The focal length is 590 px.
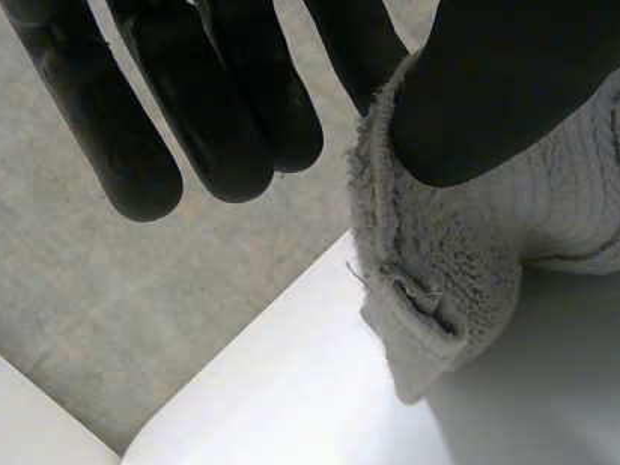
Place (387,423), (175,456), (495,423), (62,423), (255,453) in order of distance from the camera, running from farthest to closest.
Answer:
(62,423) → (175,456) → (255,453) → (387,423) → (495,423)

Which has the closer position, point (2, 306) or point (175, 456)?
point (175, 456)

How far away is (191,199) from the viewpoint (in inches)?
25.76

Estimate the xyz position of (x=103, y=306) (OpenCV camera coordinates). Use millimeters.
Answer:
(-230, 82, 656)

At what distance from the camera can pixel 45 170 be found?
618mm

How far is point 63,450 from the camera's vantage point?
0.598 m

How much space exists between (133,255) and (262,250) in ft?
0.473

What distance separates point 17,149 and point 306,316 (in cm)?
34.8

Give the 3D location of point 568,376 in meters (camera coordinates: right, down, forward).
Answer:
(0.121, 0.068, 0.281)

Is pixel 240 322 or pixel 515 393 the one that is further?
pixel 240 322

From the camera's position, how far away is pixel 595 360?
276 millimetres

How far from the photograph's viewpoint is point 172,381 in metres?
0.686

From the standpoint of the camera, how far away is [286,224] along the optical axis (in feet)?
2.234

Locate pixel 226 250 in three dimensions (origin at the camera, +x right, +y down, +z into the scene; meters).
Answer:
(-0.095, 0.020, 0.673)

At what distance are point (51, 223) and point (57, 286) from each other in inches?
2.76

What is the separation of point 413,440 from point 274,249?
1.259ft

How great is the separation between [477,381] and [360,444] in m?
0.083

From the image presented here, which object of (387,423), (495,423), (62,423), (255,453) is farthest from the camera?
(62,423)

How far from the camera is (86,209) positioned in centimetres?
63.4

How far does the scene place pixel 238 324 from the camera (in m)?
0.690

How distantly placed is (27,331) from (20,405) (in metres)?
0.083

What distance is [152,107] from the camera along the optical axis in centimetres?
63.1

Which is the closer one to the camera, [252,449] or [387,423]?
[387,423]
